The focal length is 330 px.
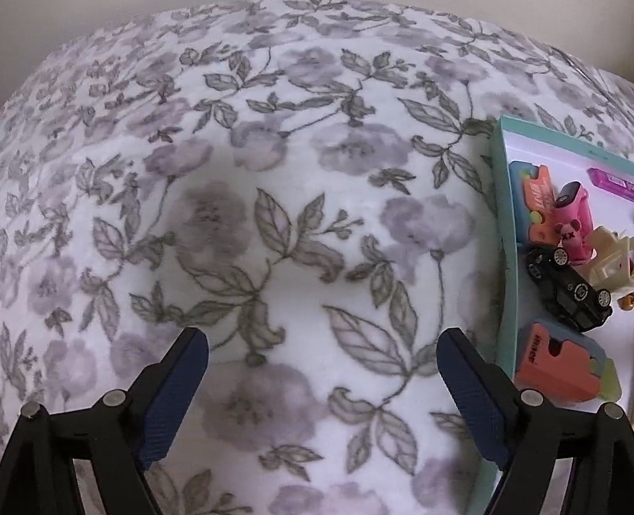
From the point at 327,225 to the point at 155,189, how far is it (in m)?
0.15

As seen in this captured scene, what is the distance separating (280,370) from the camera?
0.18 metres

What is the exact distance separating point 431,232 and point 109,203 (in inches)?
10.40

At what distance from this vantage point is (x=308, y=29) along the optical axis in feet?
1.06

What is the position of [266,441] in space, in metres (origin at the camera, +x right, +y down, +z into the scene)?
(-0.029, 0.107, 0.165)

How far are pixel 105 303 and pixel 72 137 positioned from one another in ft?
0.80

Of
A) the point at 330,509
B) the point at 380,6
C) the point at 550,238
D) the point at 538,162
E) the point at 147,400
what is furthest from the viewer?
the point at 380,6

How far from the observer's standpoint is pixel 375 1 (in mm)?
353

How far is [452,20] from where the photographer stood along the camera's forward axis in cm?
32.4

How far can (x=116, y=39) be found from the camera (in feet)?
1.31

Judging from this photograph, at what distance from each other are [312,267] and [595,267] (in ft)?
0.68

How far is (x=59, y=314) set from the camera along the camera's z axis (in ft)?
0.67

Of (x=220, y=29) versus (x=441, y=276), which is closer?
(x=441, y=276)

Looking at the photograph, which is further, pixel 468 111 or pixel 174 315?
pixel 468 111

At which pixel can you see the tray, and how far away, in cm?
(510, 269), 17.1 cm

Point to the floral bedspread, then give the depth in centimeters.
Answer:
[216,199], 23.2 centimeters

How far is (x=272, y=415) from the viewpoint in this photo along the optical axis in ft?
0.56

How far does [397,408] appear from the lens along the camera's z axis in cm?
16.8

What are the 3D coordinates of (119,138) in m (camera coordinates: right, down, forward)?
(-0.206, -0.121, 0.275)
